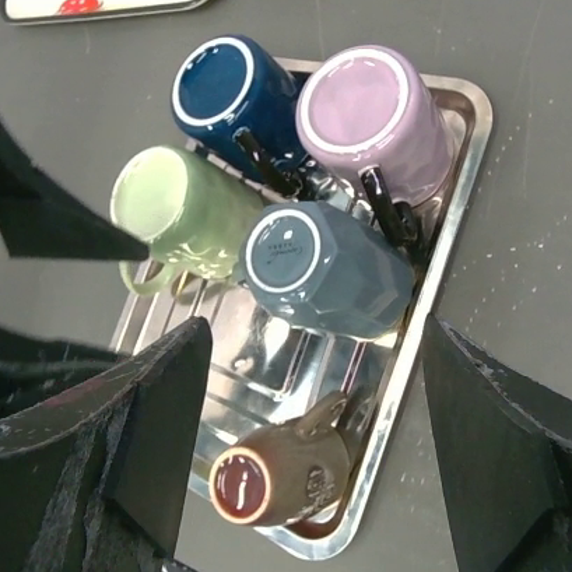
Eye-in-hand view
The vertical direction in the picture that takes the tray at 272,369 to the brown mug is down.
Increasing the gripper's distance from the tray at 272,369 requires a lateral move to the right.
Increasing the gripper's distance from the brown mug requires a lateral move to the right.
